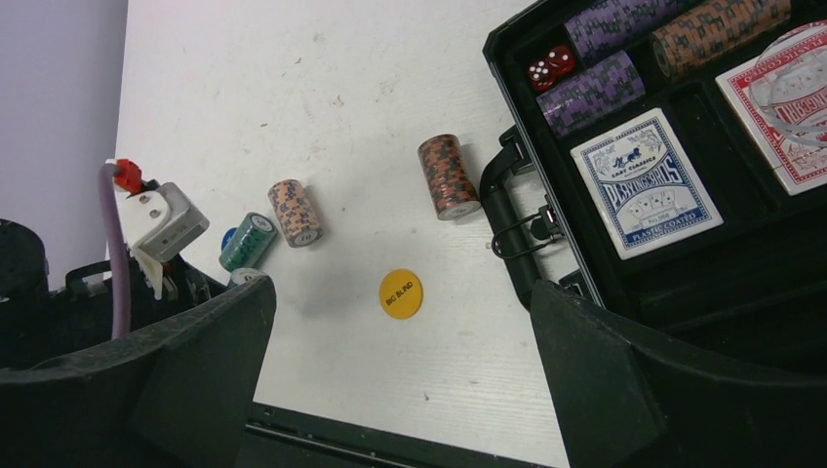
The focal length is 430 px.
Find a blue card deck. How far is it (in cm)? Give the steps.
Position in the image: (655, 207)
Edges: (617, 128), (673, 242)
Span in pixels = sqrt((673 - 617)^2 + (242 - 128)^2) = 127 px
True span ≈ 8.8 cm
Distance from the camera = focal length * true span / span in pixels = 430 * 8.8 / 127 = 29.8 cm
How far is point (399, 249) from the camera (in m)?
0.42
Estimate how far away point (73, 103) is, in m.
0.74
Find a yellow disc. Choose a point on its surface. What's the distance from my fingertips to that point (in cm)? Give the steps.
Where the fingertips would meet: at (401, 285), depth ≈ 14.9 cm
Yellow disc: at (400, 290), depth ≈ 41.2 cm
Forward = object depth - fingertip depth = 41.2 - 14.9 = 26.3 cm
Right of the fingertips ≈ -0.7 cm
Down from the fingertips ≈ 3.7 cm
Distance = sqrt(forward^2 + right^2 + down^2) = sqrt(26.3^2 + (-0.7)^2 + 3.7^2) = 26.6 cm
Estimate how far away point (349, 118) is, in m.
0.47
